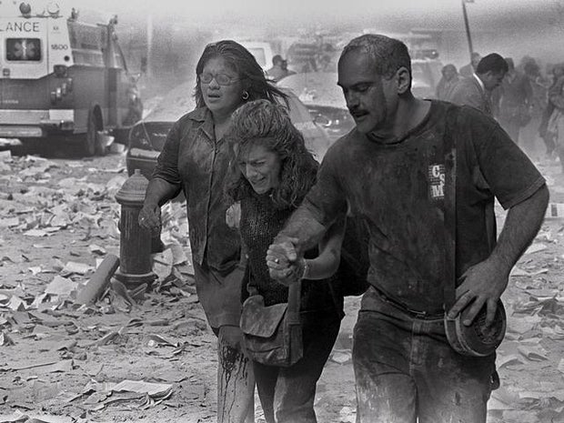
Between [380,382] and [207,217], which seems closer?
[380,382]

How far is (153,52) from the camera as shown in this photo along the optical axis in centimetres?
3372

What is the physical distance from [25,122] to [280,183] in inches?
606

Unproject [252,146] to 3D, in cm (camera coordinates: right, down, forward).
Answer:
(-11, -25, 376)

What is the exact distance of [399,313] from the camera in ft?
11.5

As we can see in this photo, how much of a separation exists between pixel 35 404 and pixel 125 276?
265cm

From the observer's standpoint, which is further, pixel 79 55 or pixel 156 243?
pixel 79 55

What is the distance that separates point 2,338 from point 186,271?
2239 millimetres

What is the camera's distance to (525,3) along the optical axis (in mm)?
21734

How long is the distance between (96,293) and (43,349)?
129cm

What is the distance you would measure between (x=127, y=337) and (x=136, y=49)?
26.9m

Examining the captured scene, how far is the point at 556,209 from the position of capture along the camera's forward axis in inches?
484

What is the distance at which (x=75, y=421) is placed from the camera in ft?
17.7

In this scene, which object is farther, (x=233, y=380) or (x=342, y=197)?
(x=233, y=380)

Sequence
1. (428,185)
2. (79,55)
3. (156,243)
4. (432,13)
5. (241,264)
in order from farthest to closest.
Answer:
1. (432,13)
2. (79,55)
3. (156,243)
4. (241,264)
5. (428,185)

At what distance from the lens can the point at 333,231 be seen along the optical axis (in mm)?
3758

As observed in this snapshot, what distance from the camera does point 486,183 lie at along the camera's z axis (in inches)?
131

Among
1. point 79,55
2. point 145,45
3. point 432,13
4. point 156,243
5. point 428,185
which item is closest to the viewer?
point 428,185

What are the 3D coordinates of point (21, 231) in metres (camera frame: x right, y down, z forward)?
(-3.07, 0.24, 11.53)

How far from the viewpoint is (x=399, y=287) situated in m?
3.47

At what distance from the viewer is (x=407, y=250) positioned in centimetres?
344

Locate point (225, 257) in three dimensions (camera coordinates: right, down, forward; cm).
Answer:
(-26, 21, 449)

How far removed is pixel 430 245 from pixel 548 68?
61.6 ft
